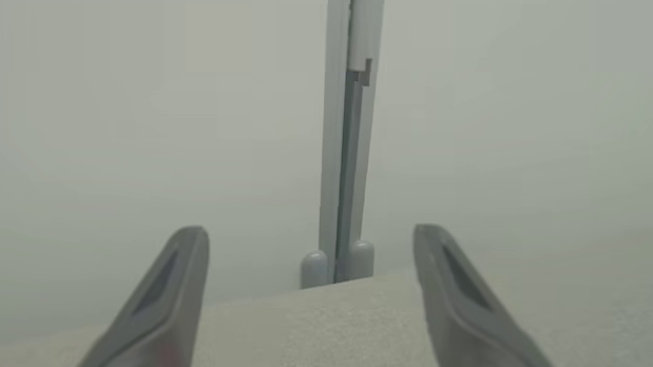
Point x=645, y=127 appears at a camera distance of 90.7 centimetres.
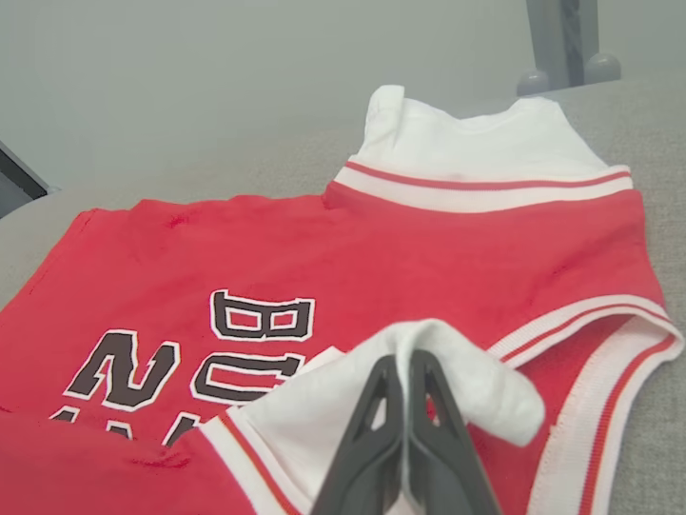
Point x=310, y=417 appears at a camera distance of 13.5 centimetres.
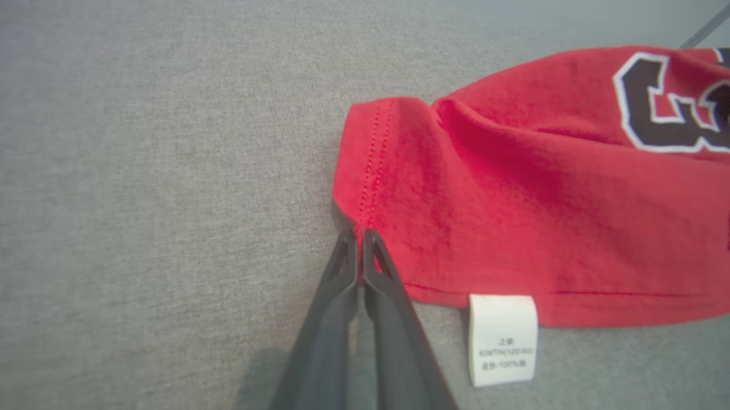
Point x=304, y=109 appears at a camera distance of 14.0 centimetres.
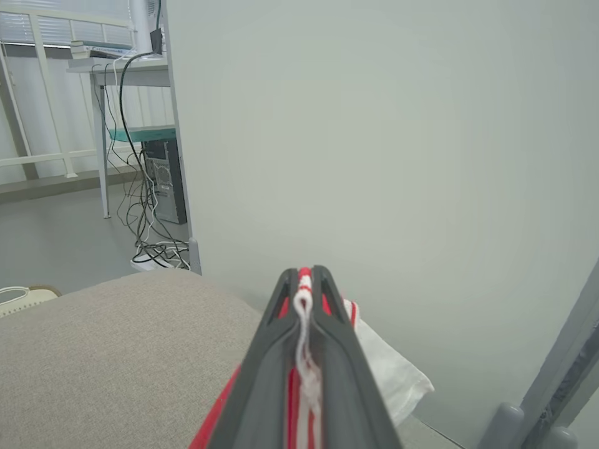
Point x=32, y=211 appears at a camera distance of 187.5 centimetres.
